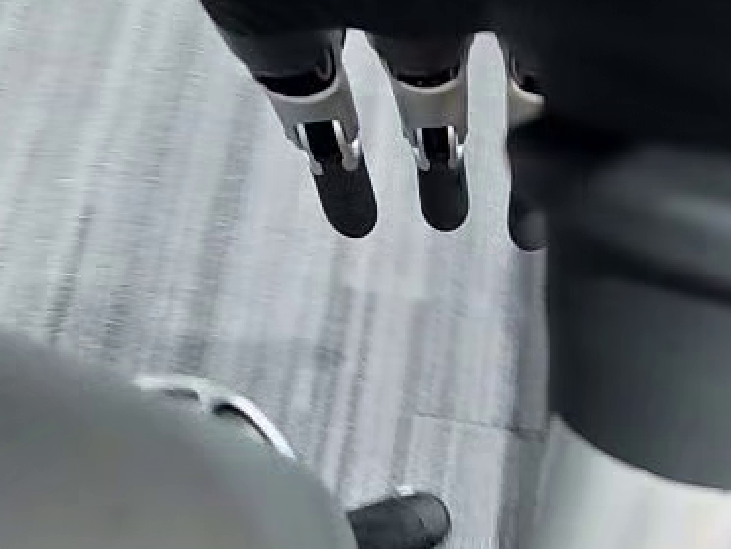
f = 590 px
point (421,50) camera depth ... 6 in
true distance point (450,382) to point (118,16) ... 21 in
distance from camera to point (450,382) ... 24 in
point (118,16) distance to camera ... 30 in
